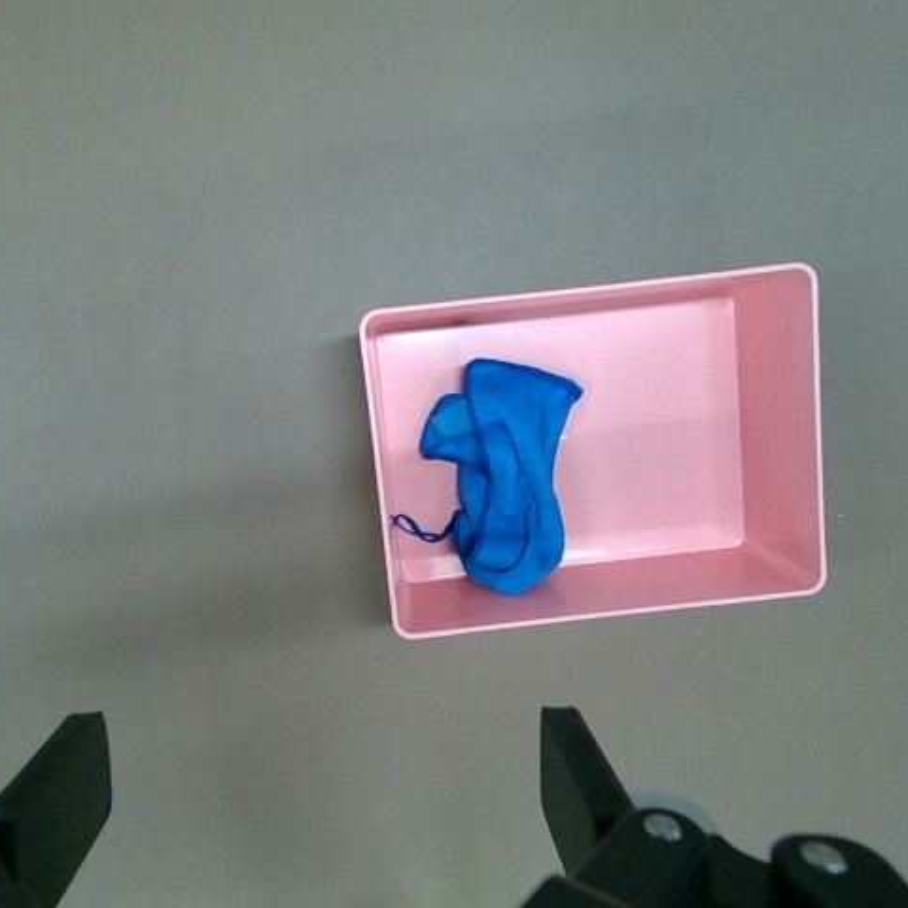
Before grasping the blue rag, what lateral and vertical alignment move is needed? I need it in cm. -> right 11.4 centimetres, then up 3.2 centimetres
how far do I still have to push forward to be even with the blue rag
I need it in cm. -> roughly 42.9 centimetres
